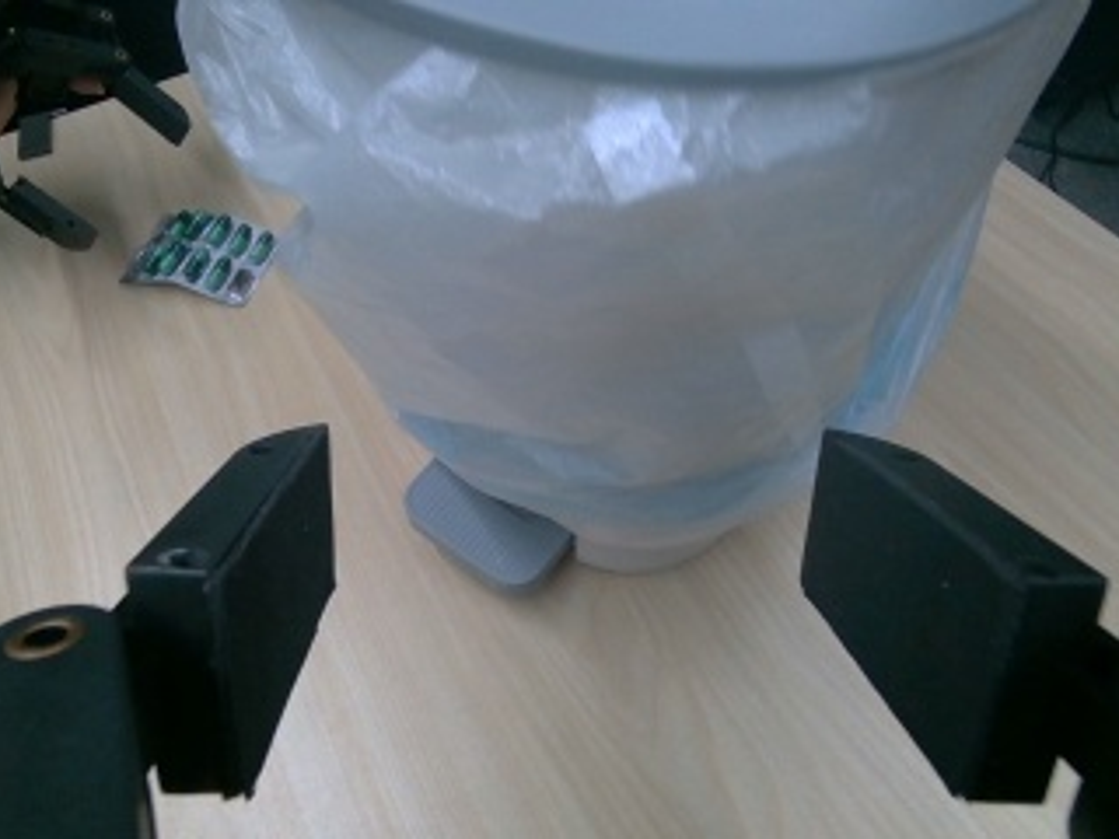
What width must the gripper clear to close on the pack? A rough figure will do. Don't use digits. Seventy-three millimetres
